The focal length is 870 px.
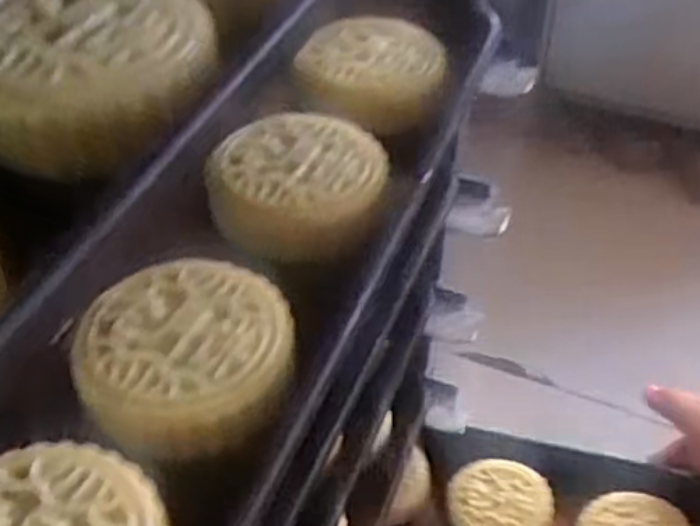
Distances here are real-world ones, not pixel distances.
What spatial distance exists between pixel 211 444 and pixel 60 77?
0.119m

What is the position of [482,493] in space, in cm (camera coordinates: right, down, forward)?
(9.6, 16.6, 62.5)

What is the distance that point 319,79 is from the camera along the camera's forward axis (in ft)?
1.334

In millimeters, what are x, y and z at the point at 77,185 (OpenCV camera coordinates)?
(-71, -20, 227)

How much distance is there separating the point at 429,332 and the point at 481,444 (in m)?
0.117

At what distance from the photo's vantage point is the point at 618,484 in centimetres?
62.8

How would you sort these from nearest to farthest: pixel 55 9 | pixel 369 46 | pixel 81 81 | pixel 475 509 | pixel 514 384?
pixel 81 81, pixel 55 9, pixel 369 46, pixel 475 509, pixel 514 384

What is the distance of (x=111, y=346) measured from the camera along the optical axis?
0.909 ft

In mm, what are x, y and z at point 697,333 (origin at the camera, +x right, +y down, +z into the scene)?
(639, 130, 1610)

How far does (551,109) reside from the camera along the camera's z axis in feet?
5.230

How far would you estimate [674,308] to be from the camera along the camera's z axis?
5.168ft

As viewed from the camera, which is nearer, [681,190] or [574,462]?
[574,462]

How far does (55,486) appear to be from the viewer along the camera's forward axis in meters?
0.236

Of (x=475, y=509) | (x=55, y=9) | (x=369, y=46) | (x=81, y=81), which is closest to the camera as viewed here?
(x=81, y=81)

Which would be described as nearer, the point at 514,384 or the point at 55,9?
the point at 55,9

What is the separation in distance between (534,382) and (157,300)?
3.416 ft

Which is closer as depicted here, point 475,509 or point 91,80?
point 91,80

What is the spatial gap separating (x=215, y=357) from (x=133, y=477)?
1.87 inches

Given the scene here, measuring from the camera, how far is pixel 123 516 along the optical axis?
230 millimetres

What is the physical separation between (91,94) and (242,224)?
5.32 inches

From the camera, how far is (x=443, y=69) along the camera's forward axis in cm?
40.1

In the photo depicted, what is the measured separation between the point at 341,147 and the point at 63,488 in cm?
17.8

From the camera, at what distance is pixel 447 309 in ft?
1.915
